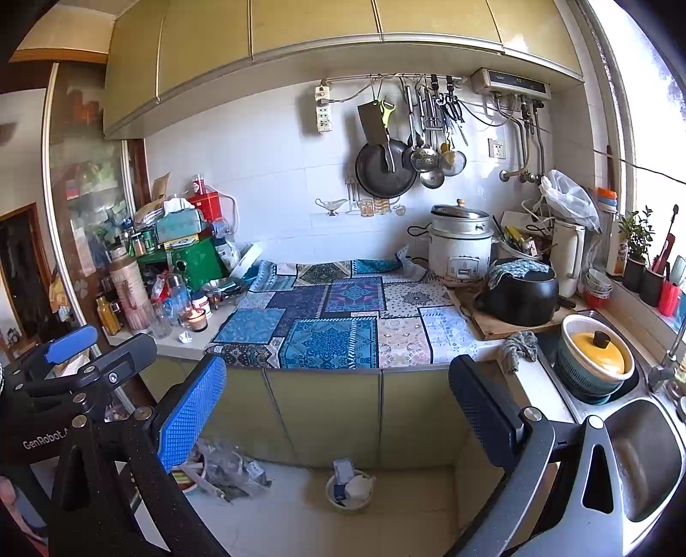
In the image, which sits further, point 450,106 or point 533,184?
point 533,184

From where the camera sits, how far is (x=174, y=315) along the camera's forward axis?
80.5cm

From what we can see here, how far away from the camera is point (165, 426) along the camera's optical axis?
66mm

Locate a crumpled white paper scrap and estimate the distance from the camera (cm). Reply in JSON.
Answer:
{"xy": [185, 337], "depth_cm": 72.9}

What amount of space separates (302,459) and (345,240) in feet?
3.129

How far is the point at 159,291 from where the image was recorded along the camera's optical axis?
2.596ft

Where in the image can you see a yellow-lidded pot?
[598,351]

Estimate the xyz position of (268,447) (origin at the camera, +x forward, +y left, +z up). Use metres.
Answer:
(0.928, 0.282, -0.689)

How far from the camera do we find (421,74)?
72.4cm

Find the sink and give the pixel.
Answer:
(643, 450)

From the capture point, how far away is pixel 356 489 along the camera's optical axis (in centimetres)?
74.1

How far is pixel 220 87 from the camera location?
698mm

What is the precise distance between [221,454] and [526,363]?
113.3cm

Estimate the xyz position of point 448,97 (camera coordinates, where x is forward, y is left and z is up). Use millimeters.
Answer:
(735, -419, 688)

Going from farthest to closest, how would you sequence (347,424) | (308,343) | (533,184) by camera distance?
(533,184) > (347,424) > (308,343)

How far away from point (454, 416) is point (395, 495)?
1.521 ft

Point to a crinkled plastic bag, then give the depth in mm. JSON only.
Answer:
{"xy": [227, 467], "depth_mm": 817}

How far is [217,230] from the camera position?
3.183ft

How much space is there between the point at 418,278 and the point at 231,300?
705 mm

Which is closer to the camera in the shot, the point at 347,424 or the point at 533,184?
the point at 347,424

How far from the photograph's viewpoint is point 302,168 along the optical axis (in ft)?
3.257

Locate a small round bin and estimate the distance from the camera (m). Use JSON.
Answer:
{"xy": [332, 497], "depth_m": 0.744}
